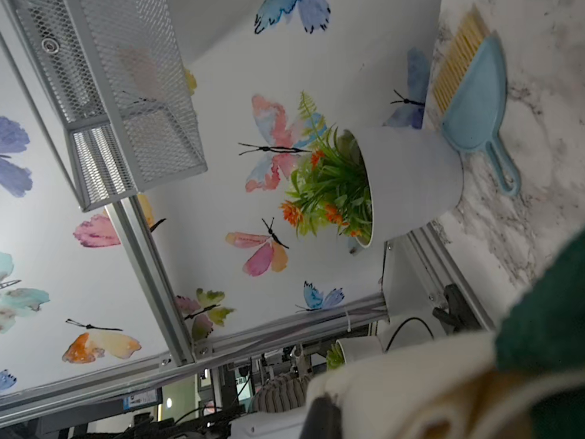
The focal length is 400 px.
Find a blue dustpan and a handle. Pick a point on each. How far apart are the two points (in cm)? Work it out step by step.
Blue dustpan: pixel (472, 119), depth ≈ 39.3 cm
Handle: pixel (495, 151), depth ≈ 36.7 cm
Gap in the image plane ≈ 3.5 cm
Depth gap = 39.3 − 36.7 = 2.6 cm
Distance = √(gap in the image plane² + depth gap²) = √(3.5² + 2.6²) = 4.4 cm
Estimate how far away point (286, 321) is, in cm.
75.7
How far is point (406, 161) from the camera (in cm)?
41.3
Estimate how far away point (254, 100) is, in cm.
51.2
